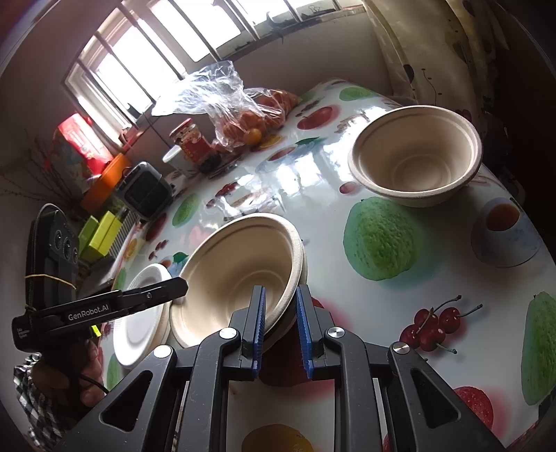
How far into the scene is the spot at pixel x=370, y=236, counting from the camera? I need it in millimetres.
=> Looks like 180 millimetres.
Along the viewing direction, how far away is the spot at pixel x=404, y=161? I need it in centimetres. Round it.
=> Estimated at 19 centimetres.
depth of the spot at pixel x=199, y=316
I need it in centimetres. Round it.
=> Estimated at 17 centimetres.
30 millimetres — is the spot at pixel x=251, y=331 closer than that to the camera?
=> no
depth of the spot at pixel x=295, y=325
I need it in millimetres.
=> Looks like 169 millimetres.
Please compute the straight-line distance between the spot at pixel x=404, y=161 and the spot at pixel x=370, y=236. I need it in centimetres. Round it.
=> roughly 10 centimetres
